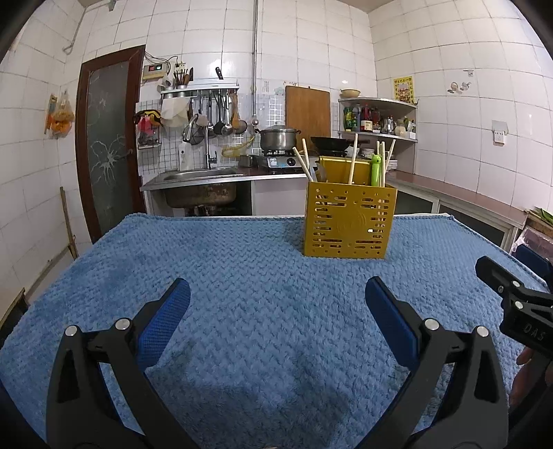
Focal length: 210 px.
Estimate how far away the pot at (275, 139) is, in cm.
134.8
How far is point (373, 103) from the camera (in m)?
1.600
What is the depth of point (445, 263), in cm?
32.0
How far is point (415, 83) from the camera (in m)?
1.340
